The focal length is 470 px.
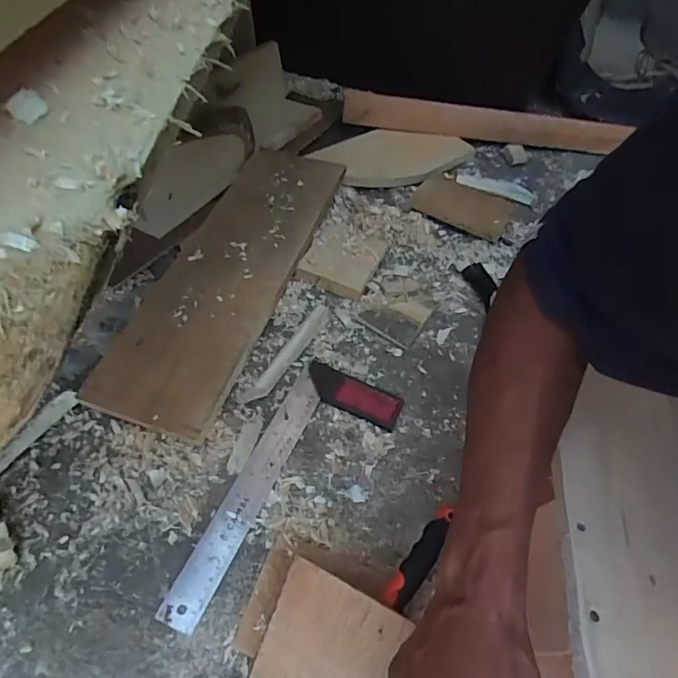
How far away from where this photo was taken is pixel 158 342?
0.56 m

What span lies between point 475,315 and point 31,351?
22.41 inches

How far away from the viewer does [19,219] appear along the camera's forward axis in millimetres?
180

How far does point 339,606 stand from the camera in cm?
38.1

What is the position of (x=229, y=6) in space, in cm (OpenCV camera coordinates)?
(-6.4, -19.6, 27.6)

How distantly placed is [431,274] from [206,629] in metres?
0.52

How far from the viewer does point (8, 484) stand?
470 millimetres

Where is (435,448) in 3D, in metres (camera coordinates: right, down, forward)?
(0.110, 0.125, 0.533)

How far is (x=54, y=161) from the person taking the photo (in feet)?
0.64

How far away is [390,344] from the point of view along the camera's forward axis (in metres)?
0.61

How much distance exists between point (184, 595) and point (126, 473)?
0.14m

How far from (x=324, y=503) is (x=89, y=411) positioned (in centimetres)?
28.2

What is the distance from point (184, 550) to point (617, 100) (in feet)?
3.83

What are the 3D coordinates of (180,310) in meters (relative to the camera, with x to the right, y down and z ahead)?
(-0.195, -0.035, 0.575)

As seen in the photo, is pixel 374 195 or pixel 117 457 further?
pixel 374 195

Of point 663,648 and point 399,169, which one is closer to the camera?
point 663,648

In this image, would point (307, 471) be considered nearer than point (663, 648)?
No

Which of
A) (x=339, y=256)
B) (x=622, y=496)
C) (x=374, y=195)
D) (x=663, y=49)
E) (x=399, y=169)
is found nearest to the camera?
(x=622, y=496)

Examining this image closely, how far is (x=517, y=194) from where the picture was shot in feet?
2.68

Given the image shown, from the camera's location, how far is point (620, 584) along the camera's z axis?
1.004ft

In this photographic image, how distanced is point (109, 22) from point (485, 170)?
2.447 ft

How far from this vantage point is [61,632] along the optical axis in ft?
1.32

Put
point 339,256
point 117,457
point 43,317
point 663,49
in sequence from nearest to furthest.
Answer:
point 43,317 < point 117,457 < point 339,256 < point 663,49
